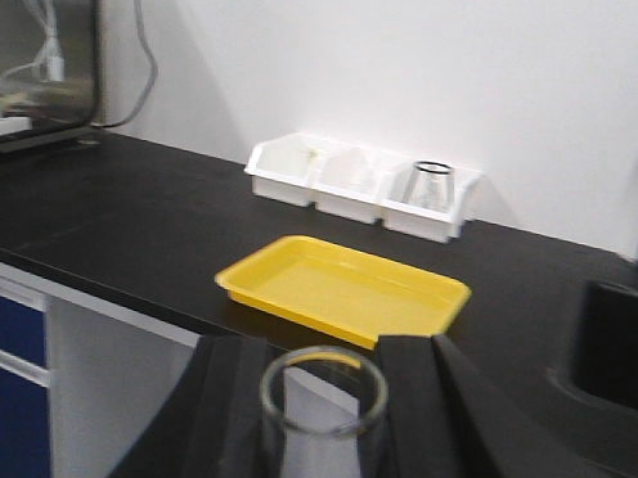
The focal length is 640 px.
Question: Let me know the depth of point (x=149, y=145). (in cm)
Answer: Point (x=149, y=145) sits about 175.3 cm away.

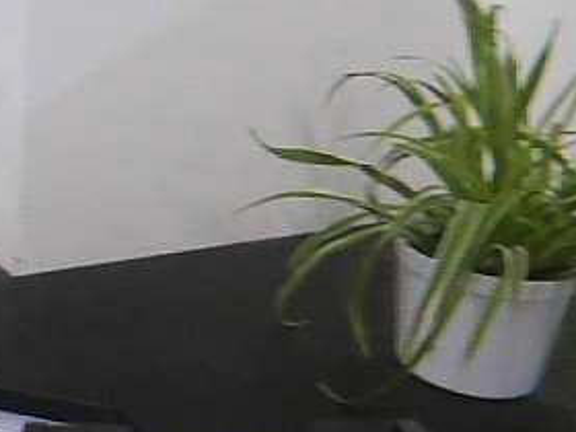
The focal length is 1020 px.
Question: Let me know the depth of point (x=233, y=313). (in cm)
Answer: Point (x=233, y=313) sits about 107.7 cm away.

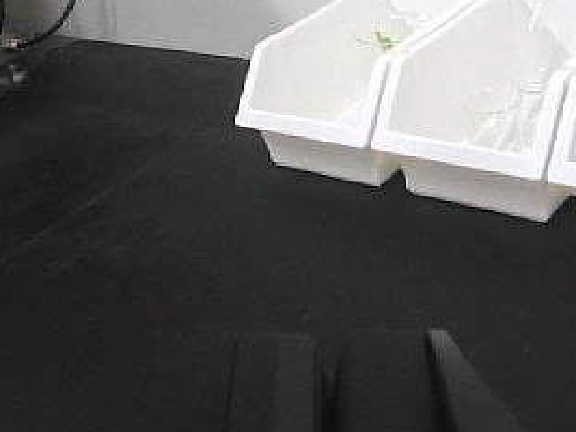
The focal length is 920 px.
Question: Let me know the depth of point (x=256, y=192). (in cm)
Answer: Point (x=256, y=192) sits about 85.0 cm away.

